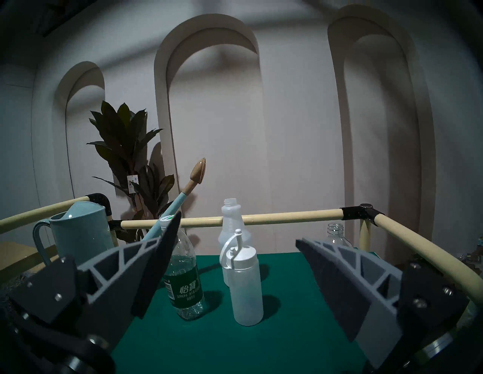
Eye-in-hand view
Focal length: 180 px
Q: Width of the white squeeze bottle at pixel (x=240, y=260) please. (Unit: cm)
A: Approximately 4.9 centimeters.
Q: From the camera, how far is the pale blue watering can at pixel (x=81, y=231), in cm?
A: Approximately 28.6 centimeters.
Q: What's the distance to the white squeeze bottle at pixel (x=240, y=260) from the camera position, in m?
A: Approximately 0.263 meters.
